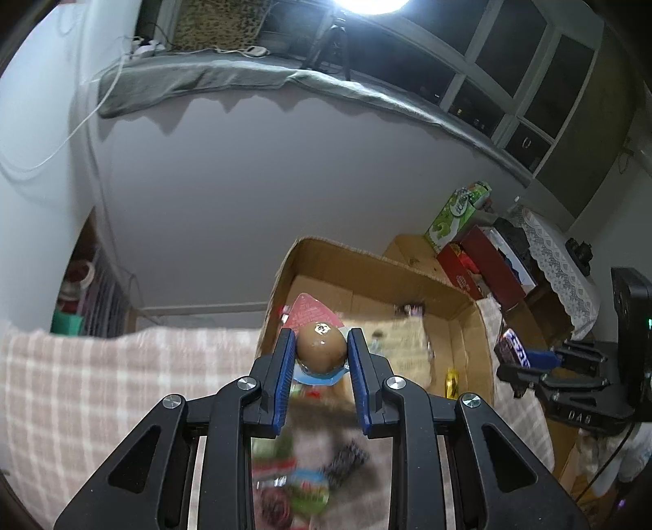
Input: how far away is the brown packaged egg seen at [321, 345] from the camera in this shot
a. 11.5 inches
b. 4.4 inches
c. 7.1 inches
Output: b
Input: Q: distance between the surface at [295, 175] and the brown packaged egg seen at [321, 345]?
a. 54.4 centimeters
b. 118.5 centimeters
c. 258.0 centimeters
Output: a
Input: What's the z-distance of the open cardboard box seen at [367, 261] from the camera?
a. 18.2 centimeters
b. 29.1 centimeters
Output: b
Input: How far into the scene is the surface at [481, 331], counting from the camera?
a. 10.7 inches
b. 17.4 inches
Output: a
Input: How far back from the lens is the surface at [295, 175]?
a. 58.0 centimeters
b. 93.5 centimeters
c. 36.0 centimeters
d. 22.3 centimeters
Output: a
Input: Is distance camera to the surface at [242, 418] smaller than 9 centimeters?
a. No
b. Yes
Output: b
